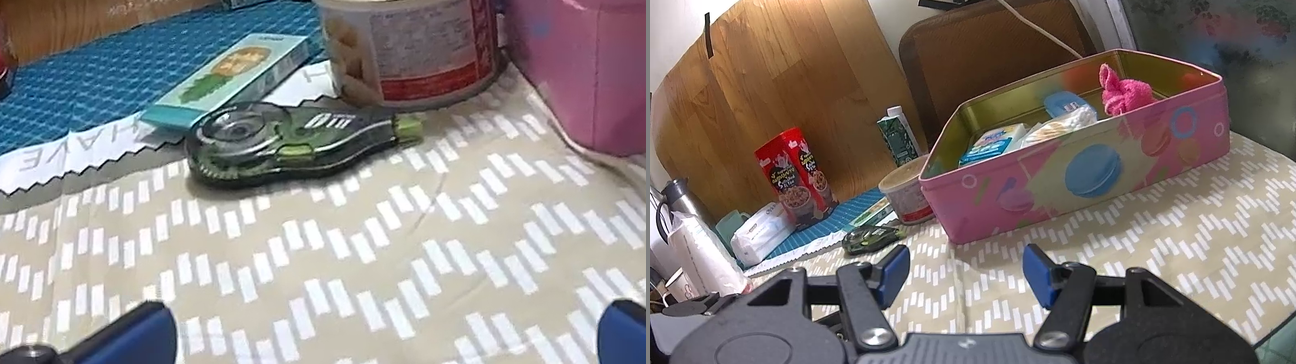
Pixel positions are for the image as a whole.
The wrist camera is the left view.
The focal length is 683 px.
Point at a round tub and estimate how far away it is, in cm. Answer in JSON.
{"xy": [405, 20], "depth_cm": 27.5}
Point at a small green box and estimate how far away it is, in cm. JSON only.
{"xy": [236, 79], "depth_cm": 32.1}
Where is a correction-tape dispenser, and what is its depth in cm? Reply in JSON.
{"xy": [288, 139], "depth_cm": 26.5}
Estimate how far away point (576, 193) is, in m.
0.233
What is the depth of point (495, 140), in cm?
26.7
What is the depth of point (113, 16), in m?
0.487
